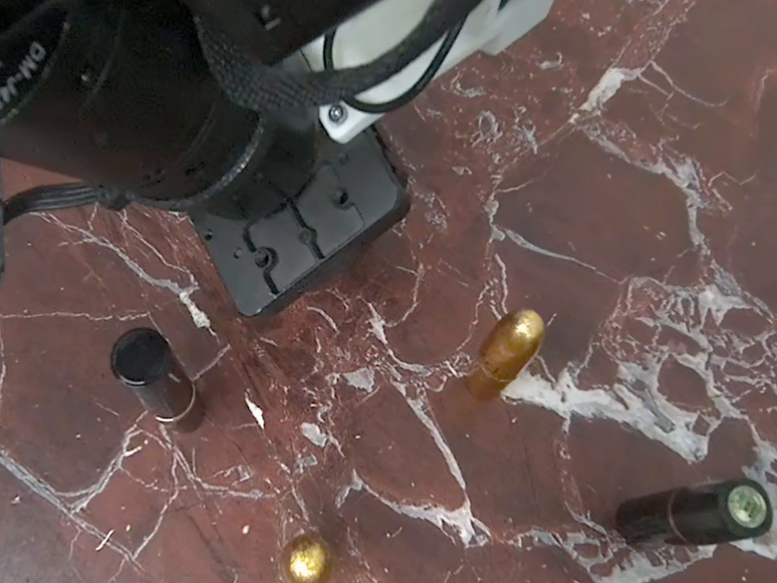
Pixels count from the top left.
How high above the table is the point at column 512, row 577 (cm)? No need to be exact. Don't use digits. Zero centimetres
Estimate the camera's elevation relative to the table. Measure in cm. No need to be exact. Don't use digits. Thirty centimetres
